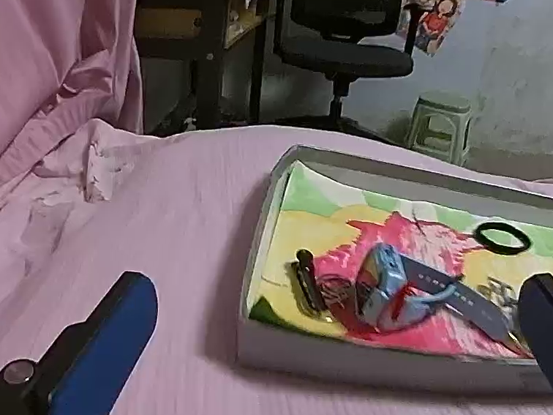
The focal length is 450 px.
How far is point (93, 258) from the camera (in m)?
0.262
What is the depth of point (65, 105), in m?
0.659
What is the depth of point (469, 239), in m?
0.378
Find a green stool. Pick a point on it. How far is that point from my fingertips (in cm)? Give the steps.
Where the fingertips would meet: pixel (337, 268), depth ≈ 13.1 cm
Green stool: pixel (440, 124), depth ≈ 191.6 cm
Forward = object depth - fingertip depth = 191.6 - 13.1 = 178.5 cm
Right of the fingertips ≈ 44.3 cm
Down from the fingertips ≈ -14.9 cm
Straight-line distance = √(forward² + right² + down²) = √(178.5² + 44.3² + (-14.9)²) = 184.5 cm
